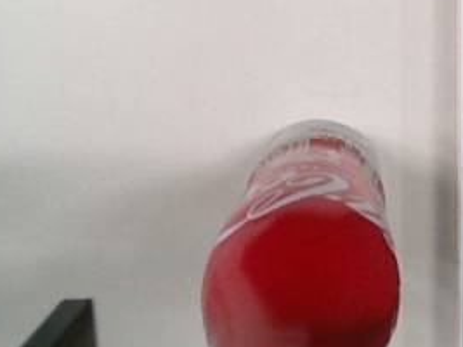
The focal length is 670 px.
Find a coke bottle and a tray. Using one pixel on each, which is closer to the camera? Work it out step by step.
Coke bottle: at (300, 283), depth ≈ 14.4 cm
Tray: at (30, 78), depth ≈ 28.0 cm
Compare the depths: 14.4 < 28.0
Closer: coke bottle
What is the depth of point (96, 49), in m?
0.28
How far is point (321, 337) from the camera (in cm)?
13.5
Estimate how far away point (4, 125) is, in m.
0.28
